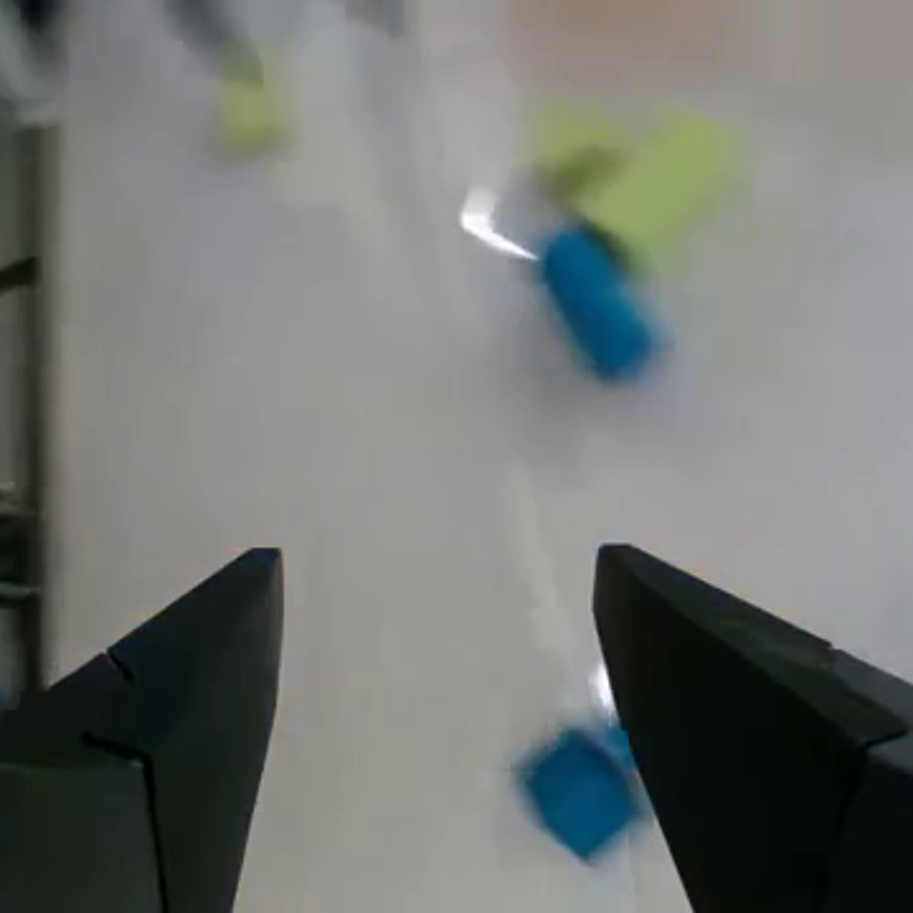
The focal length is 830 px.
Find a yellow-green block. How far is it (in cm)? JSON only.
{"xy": [653, 201], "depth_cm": 32.7}
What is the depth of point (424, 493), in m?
0.361
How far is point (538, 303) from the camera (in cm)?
36.7
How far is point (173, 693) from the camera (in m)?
0.067
